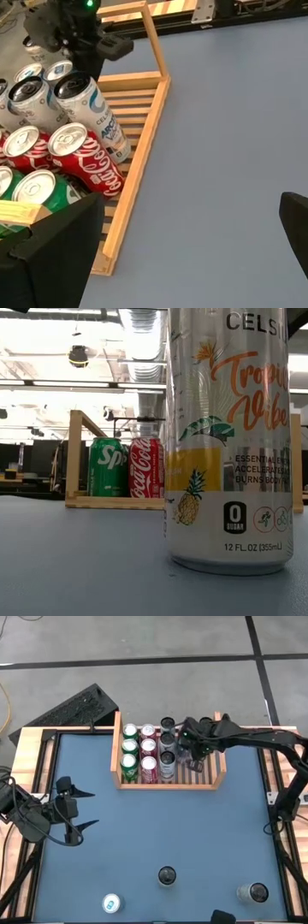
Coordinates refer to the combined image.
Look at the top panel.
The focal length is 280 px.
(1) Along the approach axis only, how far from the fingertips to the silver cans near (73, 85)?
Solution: 26.6 cm
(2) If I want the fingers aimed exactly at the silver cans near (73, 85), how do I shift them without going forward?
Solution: Left: 13.1 cm; up: 1.9 cm
